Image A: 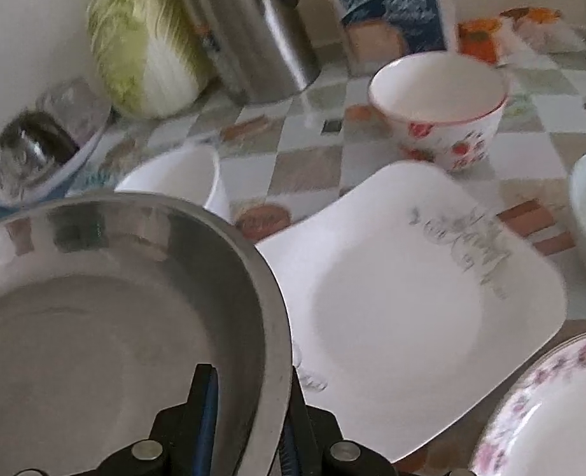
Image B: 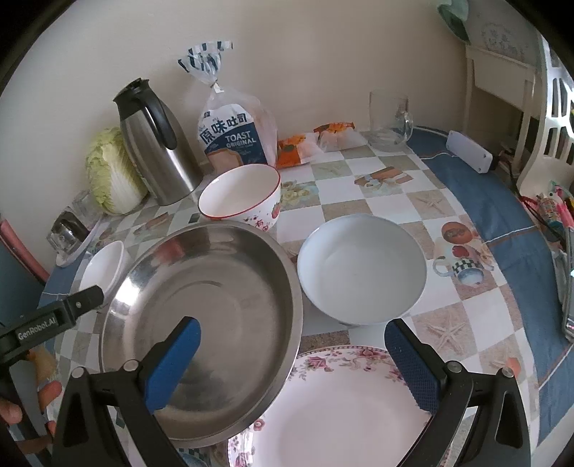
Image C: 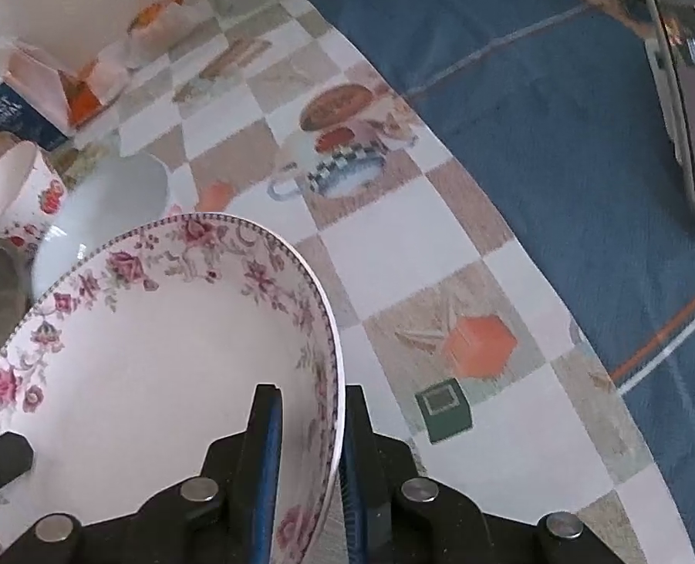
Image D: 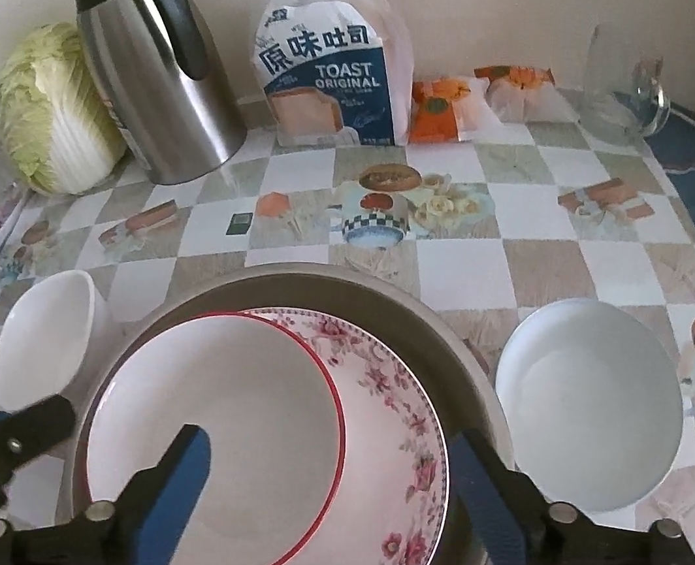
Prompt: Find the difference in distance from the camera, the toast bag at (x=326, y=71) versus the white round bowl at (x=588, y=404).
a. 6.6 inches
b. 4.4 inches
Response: b

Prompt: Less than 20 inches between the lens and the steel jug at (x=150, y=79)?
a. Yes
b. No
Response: a

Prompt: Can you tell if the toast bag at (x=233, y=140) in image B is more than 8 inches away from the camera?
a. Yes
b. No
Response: a

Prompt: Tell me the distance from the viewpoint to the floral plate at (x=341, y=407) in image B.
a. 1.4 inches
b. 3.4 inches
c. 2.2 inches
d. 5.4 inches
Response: d

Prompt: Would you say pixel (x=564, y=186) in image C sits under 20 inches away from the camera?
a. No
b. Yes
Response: b

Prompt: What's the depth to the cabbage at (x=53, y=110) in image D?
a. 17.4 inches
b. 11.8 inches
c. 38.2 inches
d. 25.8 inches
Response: b

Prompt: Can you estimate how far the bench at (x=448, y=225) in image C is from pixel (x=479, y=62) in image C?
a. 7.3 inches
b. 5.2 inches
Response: b

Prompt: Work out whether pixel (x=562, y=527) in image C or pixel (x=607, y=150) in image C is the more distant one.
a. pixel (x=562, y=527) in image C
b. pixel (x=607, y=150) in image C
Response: b

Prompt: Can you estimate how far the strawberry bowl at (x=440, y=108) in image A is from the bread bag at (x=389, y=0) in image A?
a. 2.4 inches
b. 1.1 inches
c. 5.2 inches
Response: c

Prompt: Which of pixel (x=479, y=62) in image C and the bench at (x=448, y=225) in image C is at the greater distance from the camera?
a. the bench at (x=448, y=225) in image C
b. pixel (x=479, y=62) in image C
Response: b

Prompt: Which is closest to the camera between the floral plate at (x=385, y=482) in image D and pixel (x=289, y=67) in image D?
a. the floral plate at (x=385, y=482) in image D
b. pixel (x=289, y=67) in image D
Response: a

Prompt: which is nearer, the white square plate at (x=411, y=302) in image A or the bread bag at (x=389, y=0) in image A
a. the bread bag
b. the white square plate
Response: b

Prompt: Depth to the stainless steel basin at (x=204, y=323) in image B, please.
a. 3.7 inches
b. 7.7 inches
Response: b

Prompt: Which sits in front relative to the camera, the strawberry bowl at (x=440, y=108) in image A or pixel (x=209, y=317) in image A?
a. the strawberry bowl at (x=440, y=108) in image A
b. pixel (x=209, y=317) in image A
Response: b

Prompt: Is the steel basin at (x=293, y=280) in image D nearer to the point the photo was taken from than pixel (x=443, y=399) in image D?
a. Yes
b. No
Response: b

